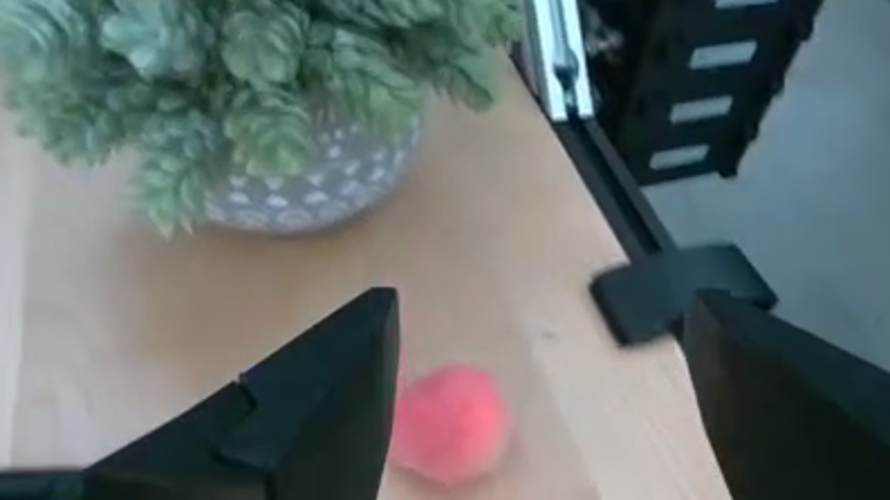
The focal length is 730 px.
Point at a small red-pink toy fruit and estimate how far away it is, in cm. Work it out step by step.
Position in the image: (449, 422)
Edge pixels: (444, 490), (460, 363)
Size in the image = sqrt((460 - 444)^2 + (490 - 363)^2) = 128 px
Real size ≈ 3.2 cm
Distance from the camera = focal length * real size / size in the image = 730 * 3.2 / 128 = 18.2 cm
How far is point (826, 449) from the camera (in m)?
0.072
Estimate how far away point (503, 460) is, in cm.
19.2
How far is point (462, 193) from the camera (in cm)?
25.8
